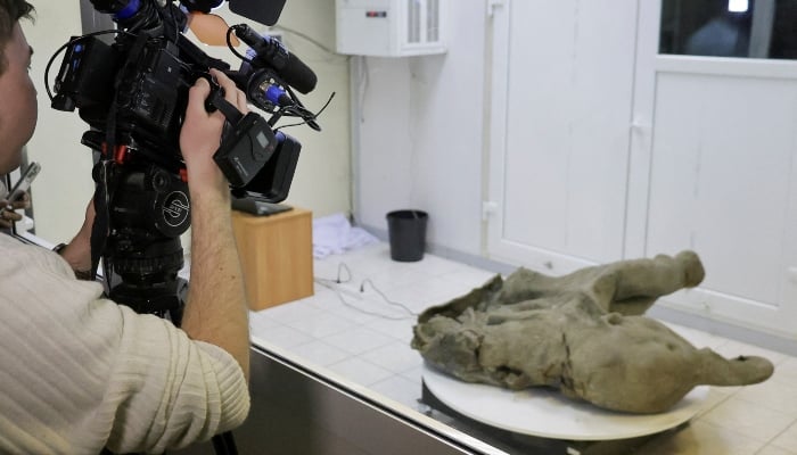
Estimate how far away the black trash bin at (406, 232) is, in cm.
416.0
